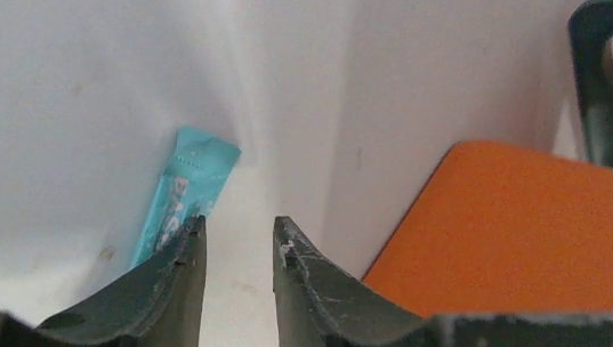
**Estimate the distance that separates the case at column 551, row 224 and the spot at pixel column 340, row 274. In inches, please.**
My estimate is 5.2 in.

**What depth does the camera see the case at column 551, row 224 at in inches?**
Depth: 7.9 in.

**The teal strip packet at column 192, row 184 closer than 4 in to the lens?**
No

**Who is nearer to the camera, the spot at pixel column 500, row 277 or the spot at pixel column 289, row 236?**
The spot at pixel column 289, row 236 is nearer.

**From the teal strip packet at column 192, row 184, how far is the spot at pixel column 140, row 160 in inches?**
It's about 0.7 in.

**Give me the range from the camera to the spot at pixel column 473, row 300. In inches, please.**
Roughly 7.7 in from the viewpoint.

**How far is the spot at pixel column 140, row 160 from me, looking through this camera in inches?**
Roughly 5.0 in from the viewpoint.

**is the spot at pixel column 340, row 274 more distant from the lens than the spot at pixel column 433, row 111**
No

